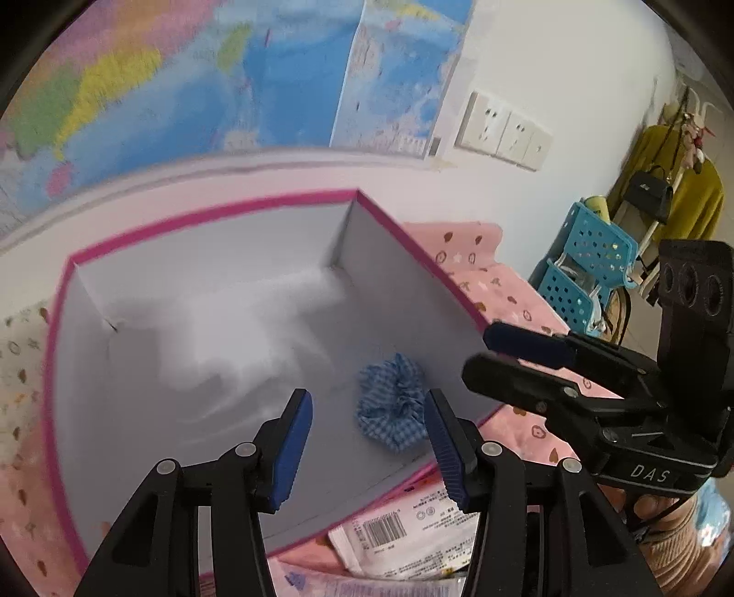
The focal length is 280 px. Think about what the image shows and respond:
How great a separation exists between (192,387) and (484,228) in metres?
0.48

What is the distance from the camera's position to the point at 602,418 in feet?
0.25

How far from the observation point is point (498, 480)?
0.06 meters

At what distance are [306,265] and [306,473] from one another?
0.22 meters

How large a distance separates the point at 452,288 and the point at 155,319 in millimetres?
286

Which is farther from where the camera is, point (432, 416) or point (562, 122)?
point (562, 122)

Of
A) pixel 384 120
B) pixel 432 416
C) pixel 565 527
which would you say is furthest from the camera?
pixel 384 120

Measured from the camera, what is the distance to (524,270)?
72.5 centimetres

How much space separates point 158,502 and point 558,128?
2.192 ft

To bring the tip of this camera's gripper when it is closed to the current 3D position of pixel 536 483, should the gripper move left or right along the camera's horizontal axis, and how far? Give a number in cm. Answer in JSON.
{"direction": "right", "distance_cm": 4.9}

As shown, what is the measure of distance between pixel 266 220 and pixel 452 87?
270mm

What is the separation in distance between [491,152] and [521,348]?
345mm

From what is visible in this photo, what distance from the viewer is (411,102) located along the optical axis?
0.24m

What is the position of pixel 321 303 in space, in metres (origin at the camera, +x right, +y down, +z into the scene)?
(-0.050, -0.020, 0.302)

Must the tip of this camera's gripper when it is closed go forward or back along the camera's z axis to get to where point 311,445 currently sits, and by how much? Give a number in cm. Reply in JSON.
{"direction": "forward", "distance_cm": 7.3}

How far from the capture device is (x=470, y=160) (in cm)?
34.5

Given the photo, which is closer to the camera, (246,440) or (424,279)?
(246,440)

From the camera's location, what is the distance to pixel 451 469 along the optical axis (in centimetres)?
7.7

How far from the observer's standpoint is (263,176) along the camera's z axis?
240mm

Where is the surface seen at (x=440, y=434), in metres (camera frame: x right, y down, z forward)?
(0.025, 0.039, 0.091)

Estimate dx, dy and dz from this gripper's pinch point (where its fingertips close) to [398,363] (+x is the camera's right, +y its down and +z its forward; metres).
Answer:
(0.028, 0.003, 0.123)

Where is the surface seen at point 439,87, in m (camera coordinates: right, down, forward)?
(0.083, -0.272, 0.236)

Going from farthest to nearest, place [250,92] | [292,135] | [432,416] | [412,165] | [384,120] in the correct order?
[412,165]
[384,120]
[292,135]
[250,92]
[432,416]

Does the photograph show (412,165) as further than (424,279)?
Yes

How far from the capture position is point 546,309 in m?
0.41

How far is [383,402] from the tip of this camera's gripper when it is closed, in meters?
0.10

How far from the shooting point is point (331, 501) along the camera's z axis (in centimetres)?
17.7
